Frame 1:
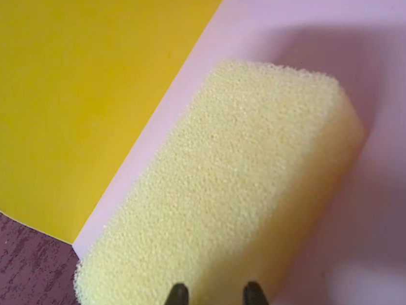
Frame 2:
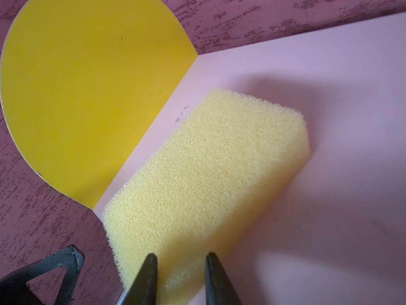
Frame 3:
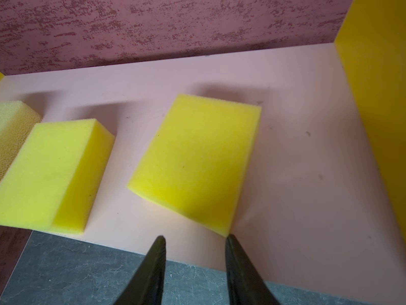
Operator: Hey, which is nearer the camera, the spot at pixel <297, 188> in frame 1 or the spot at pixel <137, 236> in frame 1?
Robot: spot at pixel <297, 188> in frame 1
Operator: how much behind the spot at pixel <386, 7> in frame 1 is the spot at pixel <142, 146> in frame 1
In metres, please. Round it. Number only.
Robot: 0.08
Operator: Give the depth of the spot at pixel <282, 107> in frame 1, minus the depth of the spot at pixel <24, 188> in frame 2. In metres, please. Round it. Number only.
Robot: -0.32
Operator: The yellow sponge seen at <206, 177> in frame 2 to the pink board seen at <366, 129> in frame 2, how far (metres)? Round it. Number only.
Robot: 0.08
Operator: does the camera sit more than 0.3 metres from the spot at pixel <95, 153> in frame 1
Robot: No
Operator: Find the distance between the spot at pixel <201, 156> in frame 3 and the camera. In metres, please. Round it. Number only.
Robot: 0.12
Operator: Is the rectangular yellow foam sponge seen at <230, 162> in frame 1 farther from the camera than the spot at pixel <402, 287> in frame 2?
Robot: Yes
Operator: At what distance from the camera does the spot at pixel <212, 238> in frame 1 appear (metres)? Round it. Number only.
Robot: 0.10
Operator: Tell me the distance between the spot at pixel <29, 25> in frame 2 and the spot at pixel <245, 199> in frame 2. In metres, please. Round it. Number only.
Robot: 0.18
